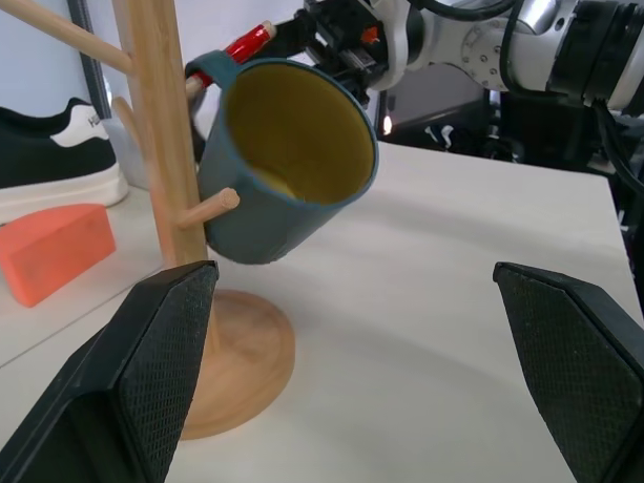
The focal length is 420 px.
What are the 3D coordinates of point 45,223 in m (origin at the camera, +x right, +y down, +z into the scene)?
(-0.242, -0.016, 0.360)

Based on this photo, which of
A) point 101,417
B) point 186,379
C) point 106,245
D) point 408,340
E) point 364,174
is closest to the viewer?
point 101,417

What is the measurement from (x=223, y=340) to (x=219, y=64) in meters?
0.178

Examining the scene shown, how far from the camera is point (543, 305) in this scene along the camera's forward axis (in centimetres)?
8.1

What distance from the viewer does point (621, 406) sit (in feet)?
0.201

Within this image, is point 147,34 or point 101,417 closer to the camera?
point 101,417

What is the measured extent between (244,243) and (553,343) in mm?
178

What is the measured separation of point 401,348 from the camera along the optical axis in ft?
0.968

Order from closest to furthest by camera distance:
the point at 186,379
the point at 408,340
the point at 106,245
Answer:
the point at 186,379
the point at 408,340
the point at 106,245

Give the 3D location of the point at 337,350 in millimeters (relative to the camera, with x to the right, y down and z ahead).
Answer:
(11, 77, 294)

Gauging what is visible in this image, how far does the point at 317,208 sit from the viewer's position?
0.198m

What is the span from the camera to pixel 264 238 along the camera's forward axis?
0.225 metres

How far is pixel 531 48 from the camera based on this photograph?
0.891 feet

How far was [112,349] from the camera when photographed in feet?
0.204

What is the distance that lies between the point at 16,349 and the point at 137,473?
306 mm

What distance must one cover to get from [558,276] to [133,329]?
0.079m

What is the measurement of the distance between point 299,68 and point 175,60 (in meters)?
0.063

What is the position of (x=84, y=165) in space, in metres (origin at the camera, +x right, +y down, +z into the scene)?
(-0.274, -0.088, 0.475)

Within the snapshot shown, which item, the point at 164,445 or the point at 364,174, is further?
the point at 364,174

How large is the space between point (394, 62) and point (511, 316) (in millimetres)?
223

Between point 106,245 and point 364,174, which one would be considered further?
point 106,245

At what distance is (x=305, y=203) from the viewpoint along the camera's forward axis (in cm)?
19.5

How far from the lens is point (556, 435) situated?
0.256 ft
